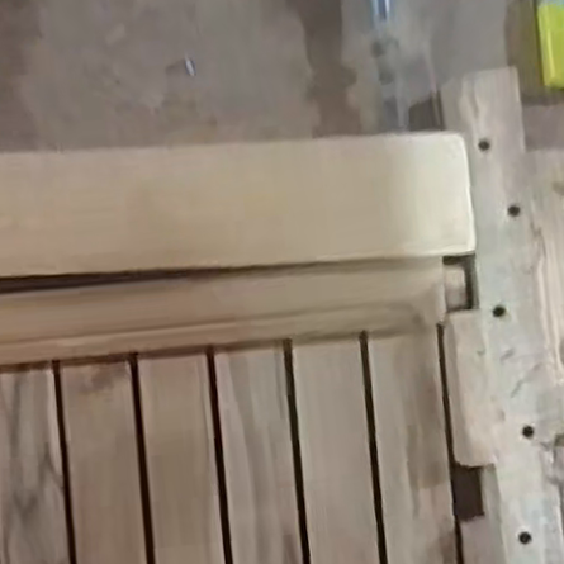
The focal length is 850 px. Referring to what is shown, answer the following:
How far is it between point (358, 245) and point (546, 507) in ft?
0.689

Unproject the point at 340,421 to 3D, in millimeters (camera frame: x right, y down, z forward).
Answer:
(38, 94, 578)

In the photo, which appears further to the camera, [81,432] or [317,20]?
[317,20]

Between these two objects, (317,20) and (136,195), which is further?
(317,20)

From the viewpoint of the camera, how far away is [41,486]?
548mm

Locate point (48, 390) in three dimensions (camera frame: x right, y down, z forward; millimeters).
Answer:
(-155, 73, 551)

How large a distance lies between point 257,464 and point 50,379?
150mm

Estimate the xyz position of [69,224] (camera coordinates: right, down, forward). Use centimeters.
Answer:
(-13.7, -3.7, 53.8)

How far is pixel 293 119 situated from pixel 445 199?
4.75 inches

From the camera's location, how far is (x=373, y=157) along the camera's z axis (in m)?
0.564

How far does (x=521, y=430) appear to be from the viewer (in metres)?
0.574

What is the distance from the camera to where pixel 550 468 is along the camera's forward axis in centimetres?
57.7

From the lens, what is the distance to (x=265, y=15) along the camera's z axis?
0.612m

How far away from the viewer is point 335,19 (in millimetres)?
619

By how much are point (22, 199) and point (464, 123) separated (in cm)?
29.3

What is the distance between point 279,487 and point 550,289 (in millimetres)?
220

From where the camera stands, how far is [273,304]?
1.867 feet

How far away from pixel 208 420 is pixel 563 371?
234 mm

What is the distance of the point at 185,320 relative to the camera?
1.844 ft

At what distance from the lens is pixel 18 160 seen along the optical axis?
527 millimetres
